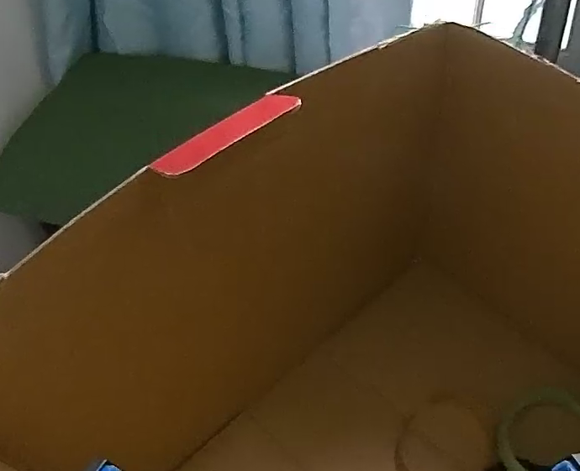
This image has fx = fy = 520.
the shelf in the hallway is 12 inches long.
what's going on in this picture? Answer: it's a view down into an open brown cardboard box with a couple of ring-shaped things at the bottom right, and a dark green surface and light blue curtains behind it.
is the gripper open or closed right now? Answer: looks open
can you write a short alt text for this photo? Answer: an open cardboard box with a red flap on its edge, in front of blue curtains.
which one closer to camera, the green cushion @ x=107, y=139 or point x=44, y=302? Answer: point x=44, y=302
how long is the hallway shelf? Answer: the hallway shelf is 12 inches long.
